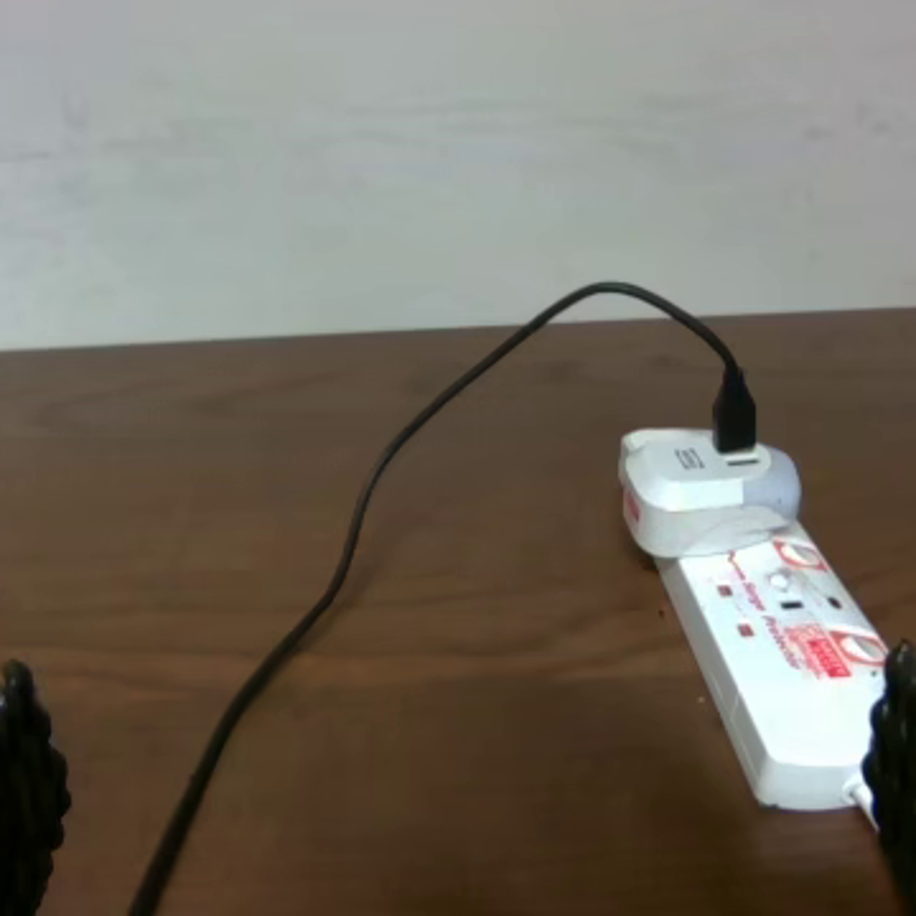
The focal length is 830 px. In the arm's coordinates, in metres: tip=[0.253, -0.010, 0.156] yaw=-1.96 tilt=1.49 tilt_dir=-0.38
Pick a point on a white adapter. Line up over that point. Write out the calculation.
White adapter: pixel (787, 645)
Spot straight below the gripper: below the image
Error right in the image ≈ 0.114 m
Error up in the image ≈ 0.161 m
Image right, in the arm's axes = (cos(yaw), sin(yaw)) = (cos(-1.96), sin(-1.96)) = (-0.379, -0.925)
Image up, in the arm's axes = (-sin(yaw), cos(yaw)) = (0.925, -0.379)
Move = error right · image right + error up · image up = 0.114 · (-0.379, -0.925) + 0.161 · (0.925, -0.379) = (0.106, -0.166) m
Target = tip + move = (0.253, -0.010) + (0.106, -0.166) = (0.359, -0.176) m
Distance to move = √(0.106² + (-0.166)²) = 0.197 m
Lined up before moving (within 0.02 m)? 0.197 ≥ 0.02, so no
